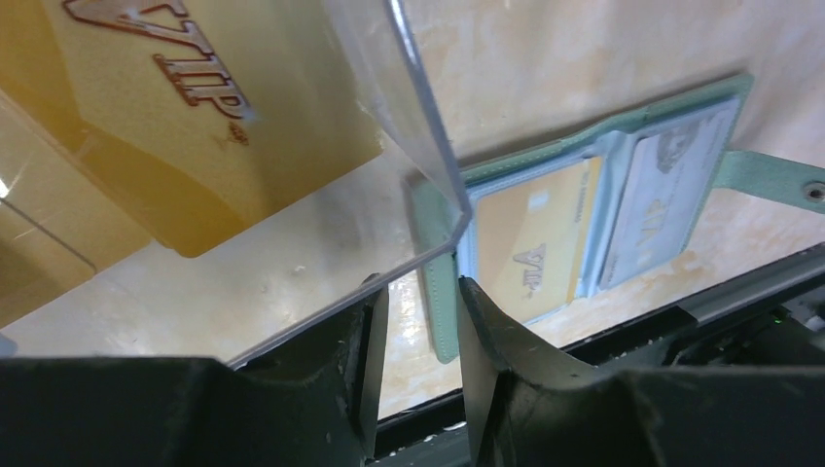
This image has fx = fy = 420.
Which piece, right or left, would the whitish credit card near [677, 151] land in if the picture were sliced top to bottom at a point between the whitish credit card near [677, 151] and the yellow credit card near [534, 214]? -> right
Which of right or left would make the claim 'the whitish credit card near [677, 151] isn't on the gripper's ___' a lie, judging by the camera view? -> right
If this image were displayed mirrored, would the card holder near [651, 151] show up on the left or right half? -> left
